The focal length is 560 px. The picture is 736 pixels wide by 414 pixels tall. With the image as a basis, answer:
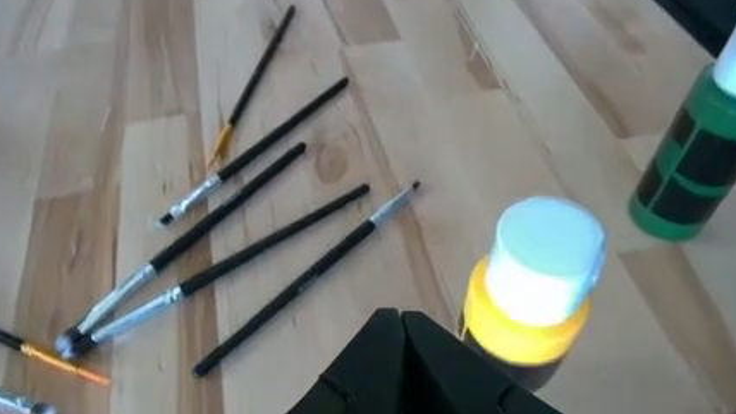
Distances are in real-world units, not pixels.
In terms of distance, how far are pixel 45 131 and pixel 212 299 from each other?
0.16m

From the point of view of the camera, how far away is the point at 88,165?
0.30 meters

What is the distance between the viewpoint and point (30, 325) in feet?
0.76

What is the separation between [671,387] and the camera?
21.4cm

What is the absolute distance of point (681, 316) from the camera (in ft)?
0.77

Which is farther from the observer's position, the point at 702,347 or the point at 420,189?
the point at 420,189

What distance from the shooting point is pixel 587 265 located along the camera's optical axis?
13.3 centimetres

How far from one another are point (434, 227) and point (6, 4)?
36.5 cm

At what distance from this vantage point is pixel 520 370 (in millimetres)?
157

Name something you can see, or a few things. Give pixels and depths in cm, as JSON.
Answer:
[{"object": "green bottle", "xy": [717, 129], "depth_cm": 21.6}, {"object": "small yellow pot", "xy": [535, 292], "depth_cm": 13.7}]

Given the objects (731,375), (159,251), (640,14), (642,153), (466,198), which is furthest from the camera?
(640,14)

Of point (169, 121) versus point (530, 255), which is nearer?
point (530, 255)

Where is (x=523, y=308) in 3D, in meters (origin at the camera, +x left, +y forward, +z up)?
(-0.040, 0.142, -0.026)

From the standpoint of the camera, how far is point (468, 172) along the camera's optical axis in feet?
0.95

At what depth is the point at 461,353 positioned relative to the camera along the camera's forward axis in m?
0.08

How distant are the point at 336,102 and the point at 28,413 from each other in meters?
0.22

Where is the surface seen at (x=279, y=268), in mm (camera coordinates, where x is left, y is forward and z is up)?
(40, 251, -28)

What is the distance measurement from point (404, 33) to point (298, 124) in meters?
0.11
